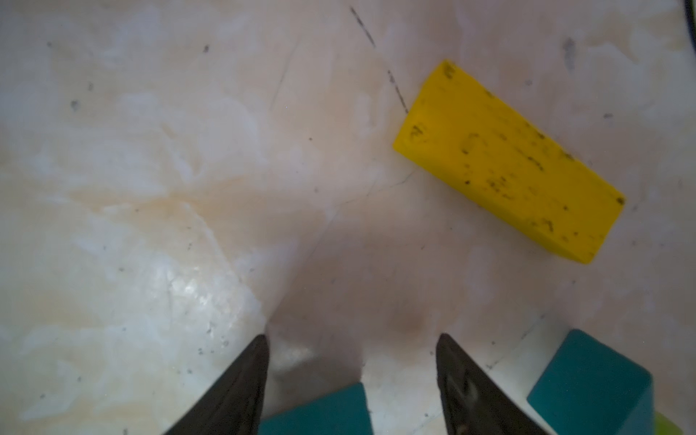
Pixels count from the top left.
- lateral move to align with the teal block at x=591, y=394: 0.101 m to the right
- the teal block at x=591, y=394 distance to camera: 0.103 m
